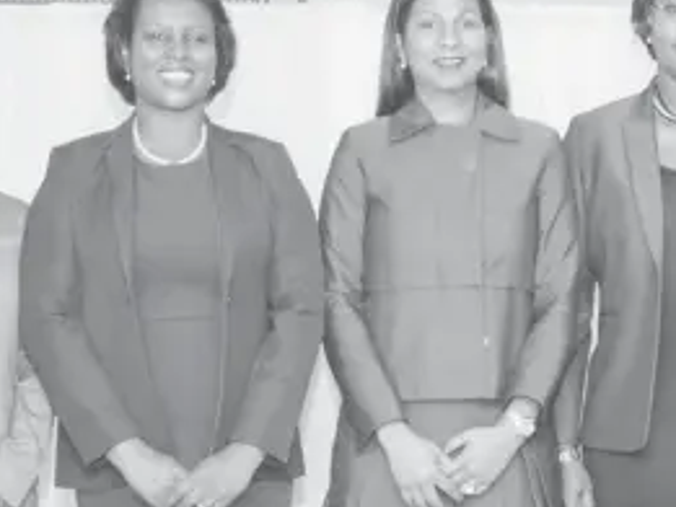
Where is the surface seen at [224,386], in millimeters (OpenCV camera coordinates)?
(-209, 246, 3168)

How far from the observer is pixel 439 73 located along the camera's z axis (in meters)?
3.29

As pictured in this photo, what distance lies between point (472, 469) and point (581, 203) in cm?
59

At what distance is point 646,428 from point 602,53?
1.37m

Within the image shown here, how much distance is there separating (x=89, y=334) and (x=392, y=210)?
0.61 metres

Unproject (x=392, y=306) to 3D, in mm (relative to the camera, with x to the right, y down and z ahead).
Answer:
(103, 100, 3225)

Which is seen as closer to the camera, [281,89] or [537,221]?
[537,221]

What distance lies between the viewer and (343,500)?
3213mm

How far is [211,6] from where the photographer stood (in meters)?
3.38

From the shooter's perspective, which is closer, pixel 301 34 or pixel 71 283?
pixel 71 283

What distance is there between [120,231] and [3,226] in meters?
0.30

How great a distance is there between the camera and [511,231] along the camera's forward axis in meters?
3.22

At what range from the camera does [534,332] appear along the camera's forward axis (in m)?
3.20

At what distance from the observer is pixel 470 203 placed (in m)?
3.23

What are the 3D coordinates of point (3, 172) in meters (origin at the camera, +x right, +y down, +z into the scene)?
(-0.81, -0.20, 4.19)

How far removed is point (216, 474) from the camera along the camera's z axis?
310cm

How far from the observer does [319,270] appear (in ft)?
10.6

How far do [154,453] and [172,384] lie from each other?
0.44 feet

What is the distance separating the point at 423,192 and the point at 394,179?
61 mm

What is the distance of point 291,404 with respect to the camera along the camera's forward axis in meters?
3.16

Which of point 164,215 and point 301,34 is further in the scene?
point 301,34
